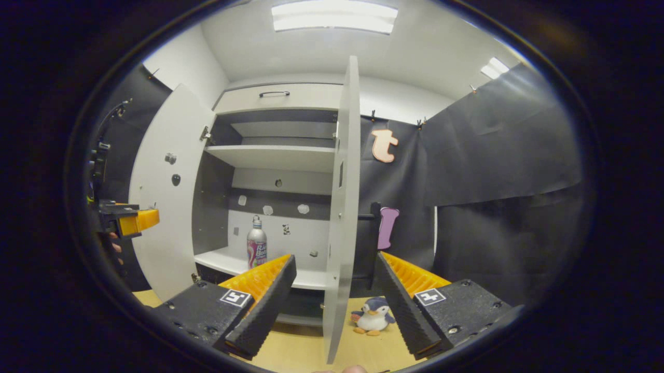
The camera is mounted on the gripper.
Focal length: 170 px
the bottle at pixel (256, 243) z-depth: 0.391 metres
depth gap the surface at (298, 257) vs the surface at (310, 147): 0.159 metres
the surface at (310, 97) depth (from camera): 0.475 metres
larger camera distance the surface at (363, 209) or the surface at (259, 166): The surface at (363, 209)
depth reading for the surface at (356, 284): 0.839 metres
the surface at (454, 149) camera range: 0.696 metres
the bottle at pixel (256, 243) to the surface at (259, 166) straight line: 0.377 metres
